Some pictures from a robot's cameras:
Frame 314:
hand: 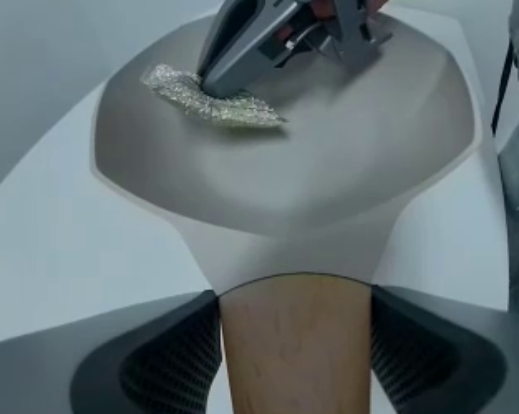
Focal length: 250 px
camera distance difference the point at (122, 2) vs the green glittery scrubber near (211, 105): 559mm
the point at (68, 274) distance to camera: 235mm
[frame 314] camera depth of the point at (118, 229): 249mm
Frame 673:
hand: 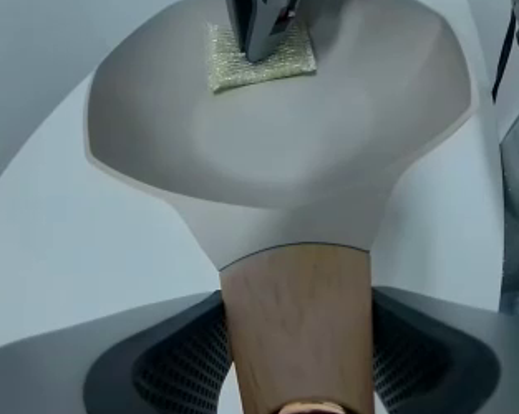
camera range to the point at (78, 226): 256mm
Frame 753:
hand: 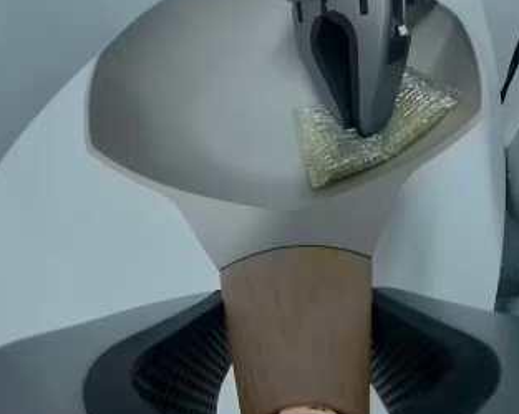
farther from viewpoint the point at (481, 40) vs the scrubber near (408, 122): The point at (481, 40)
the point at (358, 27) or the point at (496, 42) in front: The point at (358, 27)
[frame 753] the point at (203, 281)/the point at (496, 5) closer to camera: The point at (203, 281)
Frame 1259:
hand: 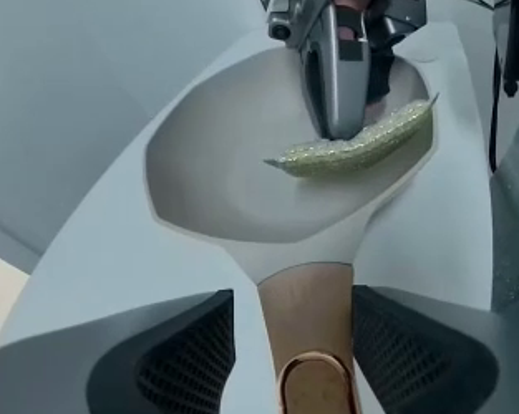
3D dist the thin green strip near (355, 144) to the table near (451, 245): 143mm
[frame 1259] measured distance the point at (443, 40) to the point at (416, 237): 412mm
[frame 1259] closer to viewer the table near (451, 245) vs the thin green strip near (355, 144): The thin green strip
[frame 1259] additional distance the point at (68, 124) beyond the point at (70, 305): 689mm
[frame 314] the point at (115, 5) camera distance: 767mm
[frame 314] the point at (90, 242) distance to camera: 248mm
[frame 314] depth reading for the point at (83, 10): 828mm
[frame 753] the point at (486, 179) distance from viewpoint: 171mm
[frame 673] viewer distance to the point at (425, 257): 167mm
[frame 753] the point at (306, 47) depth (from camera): 176mm
